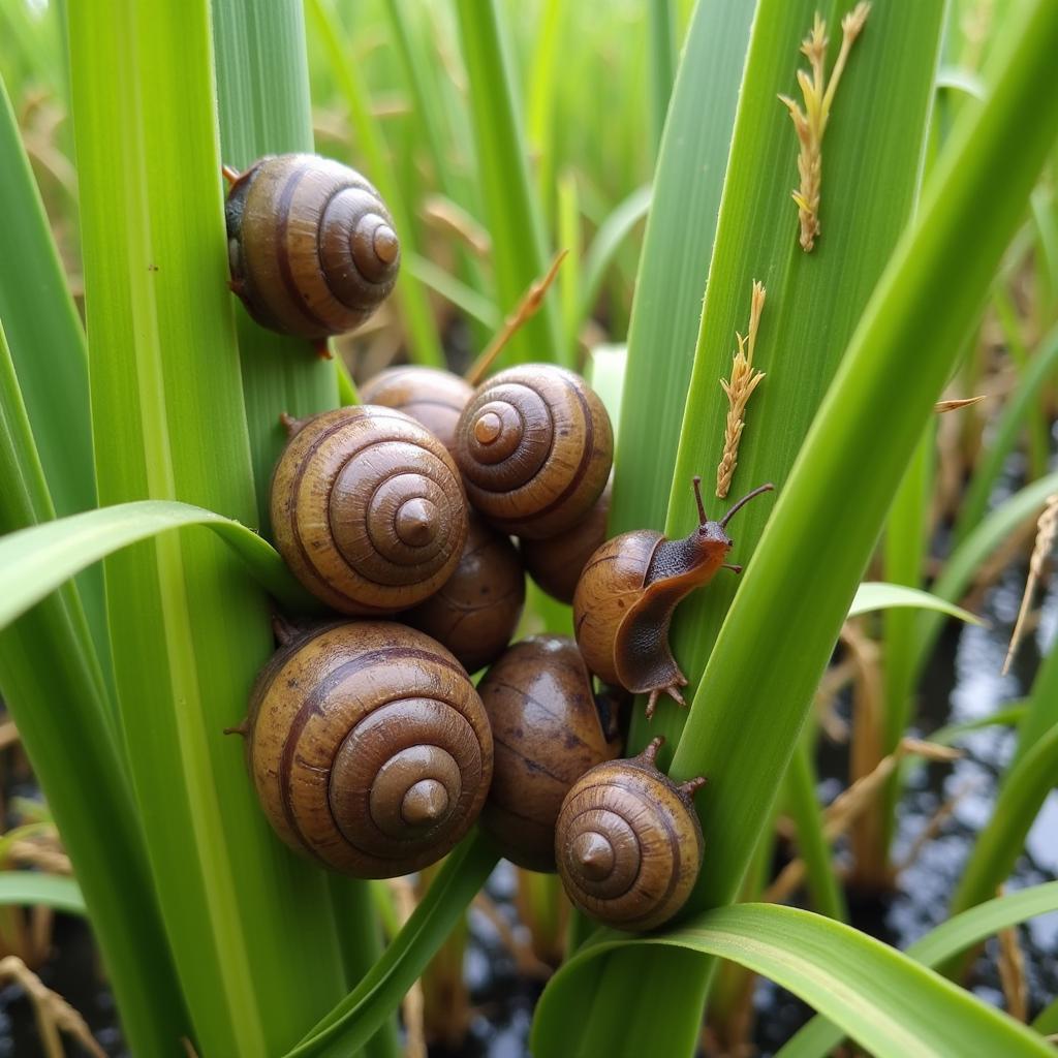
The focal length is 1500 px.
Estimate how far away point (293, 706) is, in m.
0.200
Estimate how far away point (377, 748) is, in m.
0.198
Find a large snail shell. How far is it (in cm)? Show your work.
Pixel: (368, 748)
Endpoints: (311, 633), (426, 865)
Span in pixels = sqrt((426 - 311)**2 + (865 - 633)**2) = 259 px
Physical span ~ 3.4 cm
Distance from the camera = focal length * physical span / span in pixels = 1500 * 3.4 / 259 = 19.7 cm
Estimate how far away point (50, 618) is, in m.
0.211
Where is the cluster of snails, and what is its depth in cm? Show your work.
Pixel: (454, 595)
Endpoints: (290, 156), (608, 923)
Span in pixels = sqrt((608 - 290)**2 + (923 - 156)**2) = 830 px
Physical span ~ 11.5 cm
Distance from the camera = focal length * physical span / span in pixels = 1500 * 11.5 / 830 = 20.8 cm
